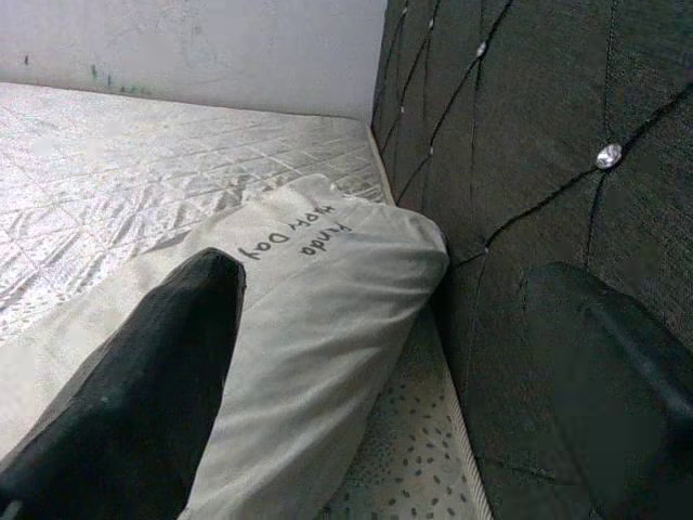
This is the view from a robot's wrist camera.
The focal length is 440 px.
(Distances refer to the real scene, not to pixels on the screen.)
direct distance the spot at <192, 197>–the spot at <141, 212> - 10.2 cm
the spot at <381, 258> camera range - 50.4 cm
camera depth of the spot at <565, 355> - 8.3 cm
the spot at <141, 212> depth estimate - 79.2 cm
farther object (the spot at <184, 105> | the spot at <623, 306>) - the spot at <184, 105>
